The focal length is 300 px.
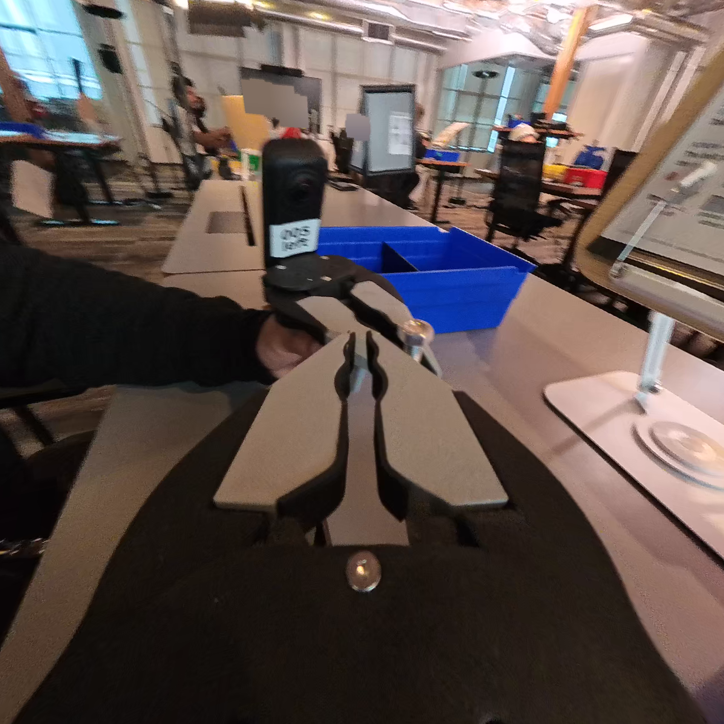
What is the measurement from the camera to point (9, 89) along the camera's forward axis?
10.420 feet

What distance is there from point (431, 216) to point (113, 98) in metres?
4.924

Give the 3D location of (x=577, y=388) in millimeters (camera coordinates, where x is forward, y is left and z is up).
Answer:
(366, -259, -32)

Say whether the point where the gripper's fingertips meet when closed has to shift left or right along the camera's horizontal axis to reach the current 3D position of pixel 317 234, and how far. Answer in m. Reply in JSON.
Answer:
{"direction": "left", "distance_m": 0.036}

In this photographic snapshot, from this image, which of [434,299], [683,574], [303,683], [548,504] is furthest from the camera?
[434,299]

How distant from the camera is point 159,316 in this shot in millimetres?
310

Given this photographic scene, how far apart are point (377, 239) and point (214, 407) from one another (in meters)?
0.392

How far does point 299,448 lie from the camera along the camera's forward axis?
76mm

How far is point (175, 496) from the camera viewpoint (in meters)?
0.065

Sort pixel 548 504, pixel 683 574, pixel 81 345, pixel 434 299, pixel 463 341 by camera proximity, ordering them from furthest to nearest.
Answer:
pixel 463 341
pixel 434 299
pixel 81 345
pixel 683 574
pixel 548 504

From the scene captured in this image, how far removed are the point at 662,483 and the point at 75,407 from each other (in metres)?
1.760

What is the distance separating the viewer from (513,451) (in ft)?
0.248

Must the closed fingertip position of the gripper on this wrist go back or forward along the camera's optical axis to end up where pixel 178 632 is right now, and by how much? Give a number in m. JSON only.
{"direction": "back", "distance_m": 0.109}

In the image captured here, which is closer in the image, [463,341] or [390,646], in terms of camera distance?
[390,646]

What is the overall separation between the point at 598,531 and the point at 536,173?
2.836m

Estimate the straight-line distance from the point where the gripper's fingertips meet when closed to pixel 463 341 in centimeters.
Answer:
32.3

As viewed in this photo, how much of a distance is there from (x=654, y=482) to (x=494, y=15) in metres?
7.726

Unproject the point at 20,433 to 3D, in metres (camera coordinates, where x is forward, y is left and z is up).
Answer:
(1.145, 1.287, -0.271)

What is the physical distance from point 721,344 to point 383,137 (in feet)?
7.525

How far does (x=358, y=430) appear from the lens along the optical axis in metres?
0.295

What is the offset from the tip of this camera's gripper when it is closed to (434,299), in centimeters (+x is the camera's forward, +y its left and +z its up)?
(24.9, -9.6, 6.7)

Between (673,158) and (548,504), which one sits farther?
(673,158)

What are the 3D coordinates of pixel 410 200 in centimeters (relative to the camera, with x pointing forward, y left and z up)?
(485.4, -78.0, 258.2)

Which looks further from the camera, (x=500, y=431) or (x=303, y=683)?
(x=500, y=431)

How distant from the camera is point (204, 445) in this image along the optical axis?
7.6 centimetres

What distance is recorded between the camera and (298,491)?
6.6 centimetres

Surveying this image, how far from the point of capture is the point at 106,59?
12.633 ft
